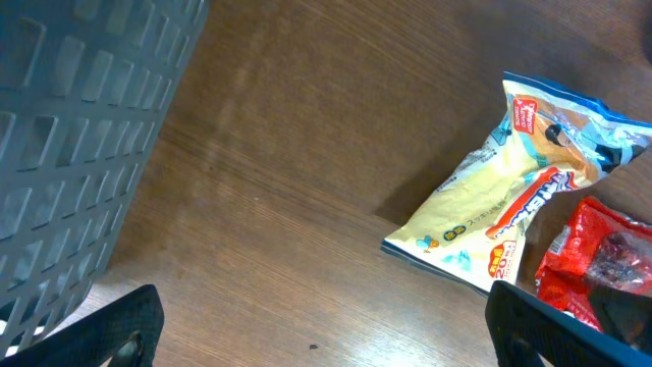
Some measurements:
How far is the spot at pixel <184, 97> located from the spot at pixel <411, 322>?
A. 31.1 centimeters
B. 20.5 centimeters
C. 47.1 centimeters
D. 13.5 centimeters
A
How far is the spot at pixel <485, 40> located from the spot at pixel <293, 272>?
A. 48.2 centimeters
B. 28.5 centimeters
B
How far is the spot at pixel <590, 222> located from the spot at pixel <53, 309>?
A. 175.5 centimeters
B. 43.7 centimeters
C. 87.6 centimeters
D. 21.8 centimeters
B
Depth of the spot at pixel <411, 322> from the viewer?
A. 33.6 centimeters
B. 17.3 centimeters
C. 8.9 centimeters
A
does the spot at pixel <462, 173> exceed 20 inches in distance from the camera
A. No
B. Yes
A
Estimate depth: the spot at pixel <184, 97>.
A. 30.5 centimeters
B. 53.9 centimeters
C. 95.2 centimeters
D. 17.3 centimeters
A
